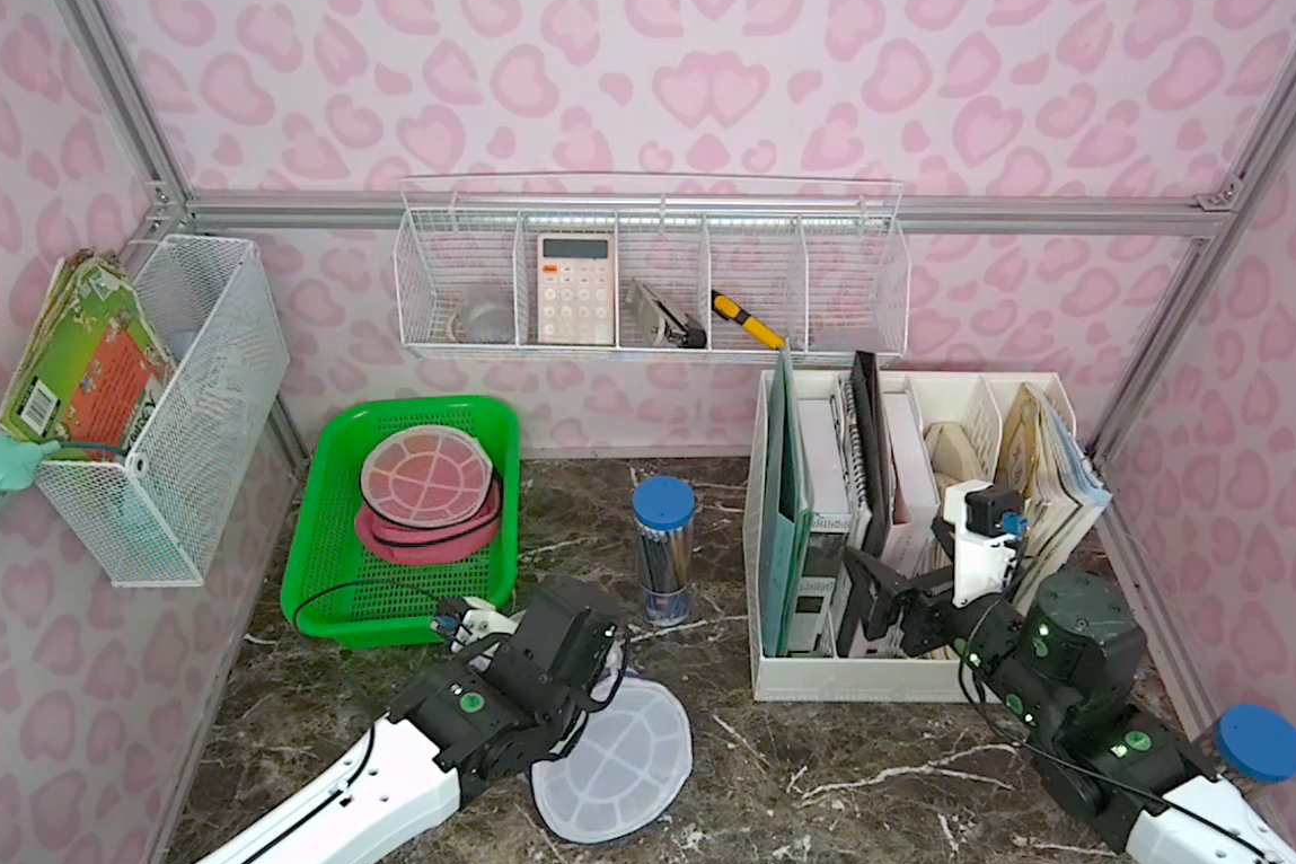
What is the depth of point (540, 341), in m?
0.97
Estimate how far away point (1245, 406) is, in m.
0.99
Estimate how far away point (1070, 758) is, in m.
0.56
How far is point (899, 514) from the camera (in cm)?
77.5
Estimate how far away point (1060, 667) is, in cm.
56.2
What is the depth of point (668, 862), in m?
0.87
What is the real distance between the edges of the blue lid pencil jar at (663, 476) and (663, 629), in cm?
21.3
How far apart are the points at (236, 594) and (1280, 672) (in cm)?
126.8
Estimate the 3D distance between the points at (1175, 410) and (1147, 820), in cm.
78.1
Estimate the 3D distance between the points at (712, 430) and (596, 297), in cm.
34.1
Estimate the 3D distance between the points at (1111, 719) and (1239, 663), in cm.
56.3
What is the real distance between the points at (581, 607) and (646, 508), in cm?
32.8
